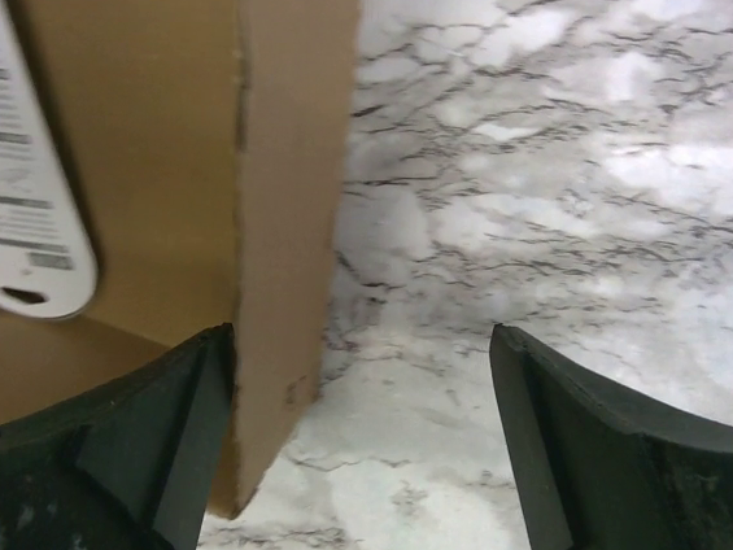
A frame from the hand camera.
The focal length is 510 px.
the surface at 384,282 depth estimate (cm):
20
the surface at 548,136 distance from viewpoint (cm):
18
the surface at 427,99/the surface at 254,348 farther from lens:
surface at 427,99
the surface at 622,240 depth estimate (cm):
18
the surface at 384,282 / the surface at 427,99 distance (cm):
7
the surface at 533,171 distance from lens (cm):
18
